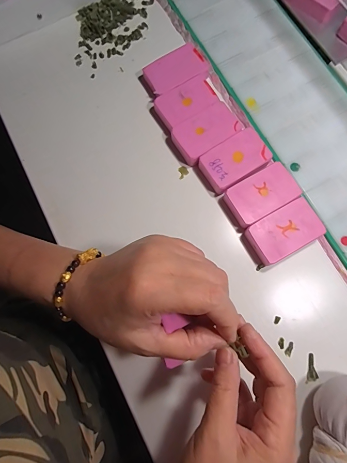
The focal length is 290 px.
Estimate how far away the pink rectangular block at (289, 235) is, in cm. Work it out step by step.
Endpoints: (254, 251), (316, 214)
Physical size ≈ 7.7 cm
Apparent size = √((316 - 254)² + (251 - 214)²) = 72 px
Distance = focal length · physical size / apparent size = 290 · 7.7 / 72 = 31.0 cm
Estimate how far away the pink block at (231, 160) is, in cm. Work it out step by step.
Endpoints: (206, 179), (263, 141)
Physical size ≈ 7.7 cm
Apparent size = √((263 - 206)² + (179 - 141)²) = 69 px
Distance = focal length · physical size / apparent size = 290 · 7.7 / 69 = 32.4 cm
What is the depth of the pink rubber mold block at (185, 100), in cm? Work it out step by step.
Endpoints: (159, 118), (209, 85)
Physical size ≈ 7.1 cm
Apparent size = √((209 - 159)² + (118 - 85)²) = 60 px
Distance = focal length · physical size / apparent size = 290 · 7.1 / 60 = 34.3 cm
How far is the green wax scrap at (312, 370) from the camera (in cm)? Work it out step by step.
Endpoints: (311, 352), (310, 382)
Physical size ≈ 2.9 cm
Apparent size = √((311 - 310)² + (382 - 352)²) = 30 px
Distance = focal length · physical size / apparent size = 290 · 2.9 / 30 = 28.0 cm
